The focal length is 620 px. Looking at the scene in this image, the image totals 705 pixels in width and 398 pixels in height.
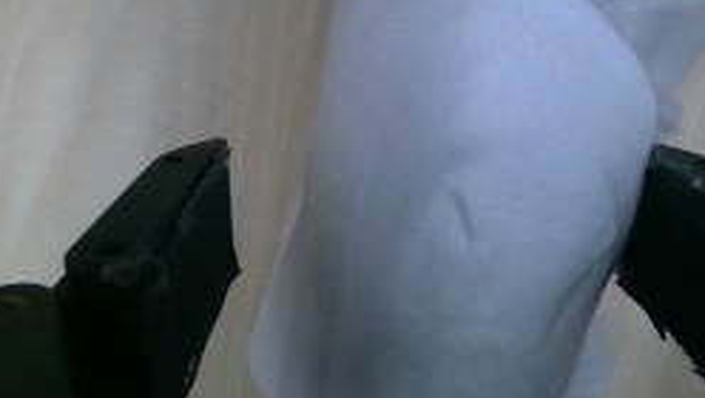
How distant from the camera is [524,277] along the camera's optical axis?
0.266 feet

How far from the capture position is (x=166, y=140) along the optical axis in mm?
144

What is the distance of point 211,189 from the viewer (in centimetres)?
9.1

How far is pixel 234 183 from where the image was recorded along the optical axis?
14.4 centimetres

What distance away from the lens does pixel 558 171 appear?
81 mm

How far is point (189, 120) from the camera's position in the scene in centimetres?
14.3

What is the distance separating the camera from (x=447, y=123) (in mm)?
80

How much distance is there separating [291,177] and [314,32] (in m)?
0.03

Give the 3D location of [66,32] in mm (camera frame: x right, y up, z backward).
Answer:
(-66, 39, -142)

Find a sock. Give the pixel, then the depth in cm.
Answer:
(470, 223), 8.0 cm

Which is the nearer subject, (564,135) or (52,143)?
(564,135)

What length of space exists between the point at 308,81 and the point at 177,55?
0.101 ft

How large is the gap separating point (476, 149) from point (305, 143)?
0.07m

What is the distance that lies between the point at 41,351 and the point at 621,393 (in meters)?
0.13

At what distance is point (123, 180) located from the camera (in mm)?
147

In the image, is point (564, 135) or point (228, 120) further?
point (228, 120)

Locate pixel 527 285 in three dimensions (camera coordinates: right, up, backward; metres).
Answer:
(0.023, -0.011, -0.081)
